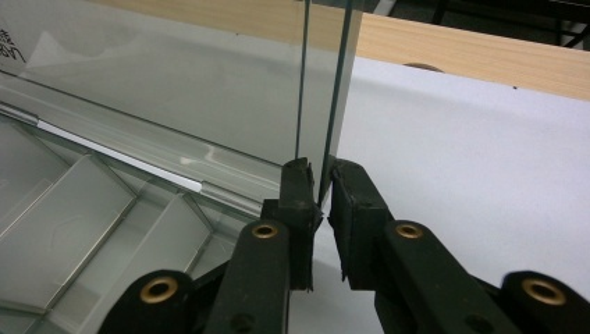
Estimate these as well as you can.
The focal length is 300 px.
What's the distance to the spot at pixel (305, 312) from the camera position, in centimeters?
12.7
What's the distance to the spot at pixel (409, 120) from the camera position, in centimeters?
18.3
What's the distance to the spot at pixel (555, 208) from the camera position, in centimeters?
14.7
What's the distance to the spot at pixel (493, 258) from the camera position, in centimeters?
13.6
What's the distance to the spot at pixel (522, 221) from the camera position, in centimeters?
14.5
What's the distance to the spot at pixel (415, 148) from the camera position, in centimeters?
17.1
